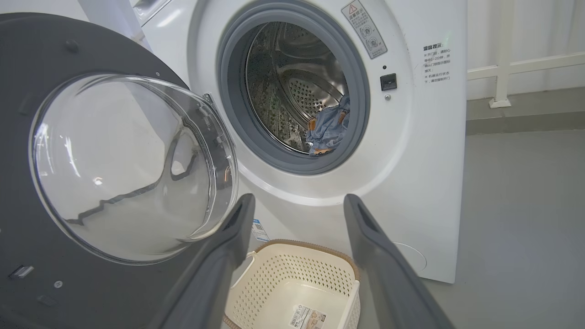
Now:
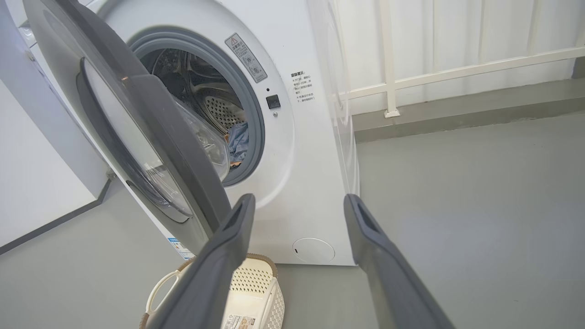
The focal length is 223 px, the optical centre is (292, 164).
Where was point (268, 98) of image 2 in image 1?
[382, 78]
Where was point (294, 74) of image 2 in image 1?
[428, 47]
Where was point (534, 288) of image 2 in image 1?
out of view
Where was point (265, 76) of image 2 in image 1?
[384, 50]
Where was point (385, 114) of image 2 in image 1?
[491, 103]
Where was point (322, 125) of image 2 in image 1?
[453, 112]
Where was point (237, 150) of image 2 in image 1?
[325, 136]
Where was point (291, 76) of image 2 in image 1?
[424, 49]
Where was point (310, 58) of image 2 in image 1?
[453, 26]
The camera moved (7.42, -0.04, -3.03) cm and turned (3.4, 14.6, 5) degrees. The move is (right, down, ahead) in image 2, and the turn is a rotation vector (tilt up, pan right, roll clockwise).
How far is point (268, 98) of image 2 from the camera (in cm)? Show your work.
Match in image 1: (382, 78)
Lens distortion: small
Without the rotation = (382, 78) rotated by (-3.4, -14.6, -5) degrees = (313, 93)
Parallax in x = 313 − 268 = 45 px
Pixels from centre = 313 − 292 = 21 px
Depth = (focal length × move right − pixels from centre × move ahead) ÷ parallax = (223 × 7.42 − 21 × (-3.03)) ÷ 45 = (1654.66 − (-63.63)) ÷ 45 = 1718.29 ÷ 45 = 38.2 cm
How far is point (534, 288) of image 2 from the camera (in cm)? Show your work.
Match in image 1: out of view, so can't triangulate
Depth by eye ≈ 38.8 cm
